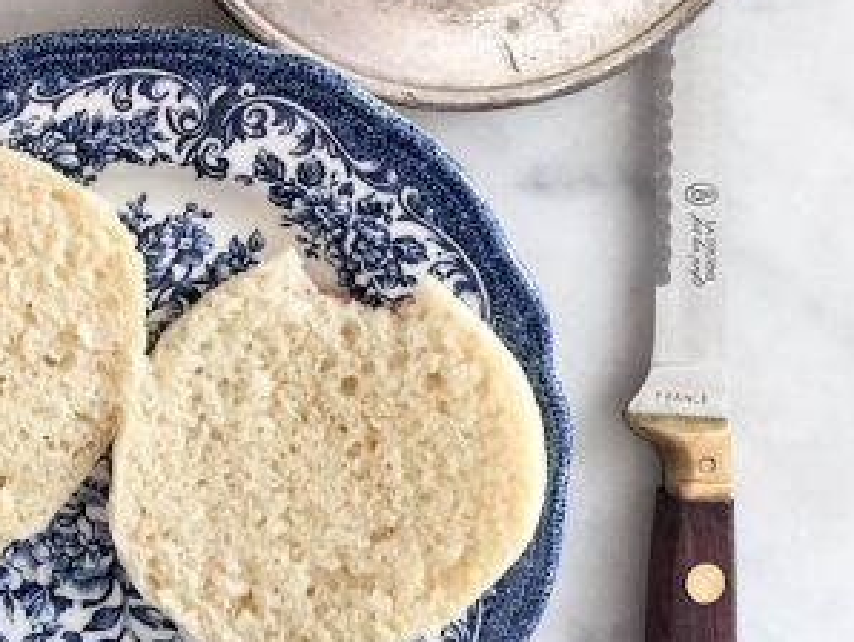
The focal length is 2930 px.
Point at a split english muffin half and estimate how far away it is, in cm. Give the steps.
Location: (322, 471)
Opposite edges: (110, 511), (540, 425)
Size in the image = sqrt((540 - 110)^2 + (511 - 425)^2) = 439 px
True size: about 8.1 cm
Depth = focal length * true size / size in the image = 2930 * 8.1 / 439 = 54.1 cm
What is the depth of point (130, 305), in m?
0.539
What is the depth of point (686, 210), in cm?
57.7
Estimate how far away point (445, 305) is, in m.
0.540
